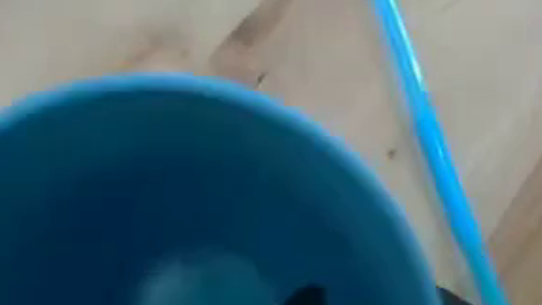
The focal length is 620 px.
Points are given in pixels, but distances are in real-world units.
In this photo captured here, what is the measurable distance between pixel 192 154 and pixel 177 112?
0.51 inches

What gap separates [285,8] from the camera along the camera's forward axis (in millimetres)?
206

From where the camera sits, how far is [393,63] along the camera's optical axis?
20.3cm

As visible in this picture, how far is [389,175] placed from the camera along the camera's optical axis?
193mm

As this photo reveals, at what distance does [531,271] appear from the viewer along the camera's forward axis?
7.30 inches

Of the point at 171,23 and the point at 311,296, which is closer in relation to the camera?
the point at 311,296

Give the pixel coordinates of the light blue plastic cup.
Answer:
(88,271)

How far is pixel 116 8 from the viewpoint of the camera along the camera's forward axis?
0.668ft

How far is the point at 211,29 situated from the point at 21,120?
0.116 meters

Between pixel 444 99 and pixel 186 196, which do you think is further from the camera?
pixel 444 99

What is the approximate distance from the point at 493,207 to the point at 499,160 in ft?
0.053

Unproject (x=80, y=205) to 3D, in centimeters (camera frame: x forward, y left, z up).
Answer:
(11.6, 3.5, -1.0)

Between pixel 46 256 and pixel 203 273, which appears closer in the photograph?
pixel 46 256

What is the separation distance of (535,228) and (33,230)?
14.9cm

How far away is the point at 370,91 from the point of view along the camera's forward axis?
20.0 centimetres

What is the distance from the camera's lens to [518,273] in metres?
0.185

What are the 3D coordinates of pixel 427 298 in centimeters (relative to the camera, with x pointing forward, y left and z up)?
(8.0, -2.1, -2.0)

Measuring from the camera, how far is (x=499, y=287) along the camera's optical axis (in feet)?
0.599
